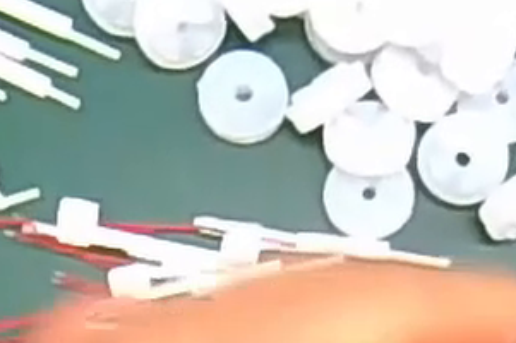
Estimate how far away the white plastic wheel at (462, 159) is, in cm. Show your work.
Edge pixels: (462, 110), (462, 208)
Physical size ~ 2.3 cm
Apparent size = 208 - 110 = 98 px
Focal length ~ 1250 px
Distance from the camera = focal length * physical size / apparent size = 1250 * 2.3 / 98 = 29.3 cm
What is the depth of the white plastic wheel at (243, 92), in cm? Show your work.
Edge pixels: (243, 49), (243, 146)
Physical size ~ 2.3 cm
Apparent size = 146 - 49 = 97 px
Distance from the camera = focal length * physical size / apparent size = 1250 * 2.3 / 97 = 29.6 cm
